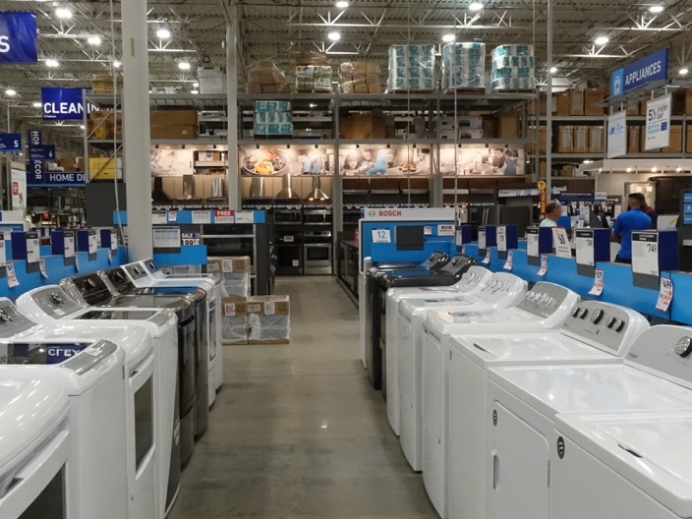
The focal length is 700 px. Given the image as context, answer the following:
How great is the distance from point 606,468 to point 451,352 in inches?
54.9

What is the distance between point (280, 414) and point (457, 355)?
256cm

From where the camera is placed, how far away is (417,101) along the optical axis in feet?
41.1

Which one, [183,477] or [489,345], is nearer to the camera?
[489,345]

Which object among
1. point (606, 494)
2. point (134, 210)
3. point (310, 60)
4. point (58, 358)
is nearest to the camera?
point (606, 494)

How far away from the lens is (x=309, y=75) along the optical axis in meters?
11.3

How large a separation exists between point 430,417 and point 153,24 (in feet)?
43.6

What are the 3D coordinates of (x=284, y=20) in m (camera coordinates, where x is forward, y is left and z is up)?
(15.21, 1.33, 5.15)

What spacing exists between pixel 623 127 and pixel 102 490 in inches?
243

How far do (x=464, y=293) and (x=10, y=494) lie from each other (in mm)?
3401

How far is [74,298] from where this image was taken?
3598mm

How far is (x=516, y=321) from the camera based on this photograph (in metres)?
3.21

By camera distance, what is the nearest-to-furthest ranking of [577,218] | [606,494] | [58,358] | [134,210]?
[606,494], [58,358], [134,210], [577,218]

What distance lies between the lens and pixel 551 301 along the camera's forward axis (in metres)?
3.42

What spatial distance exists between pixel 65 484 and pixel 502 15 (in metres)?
14.5

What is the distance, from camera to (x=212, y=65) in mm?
18803

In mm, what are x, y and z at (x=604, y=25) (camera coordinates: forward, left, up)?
(15056, -5480, 4972)

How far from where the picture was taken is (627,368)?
7.66 feet

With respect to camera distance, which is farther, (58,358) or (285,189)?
(285,189)

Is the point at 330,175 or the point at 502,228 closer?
the point at 502,228

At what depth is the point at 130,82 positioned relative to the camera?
4.90 meters

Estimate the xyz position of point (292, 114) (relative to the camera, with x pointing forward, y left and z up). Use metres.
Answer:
(12.45, 0.95, 2.56)

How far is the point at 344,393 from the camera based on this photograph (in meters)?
5.57
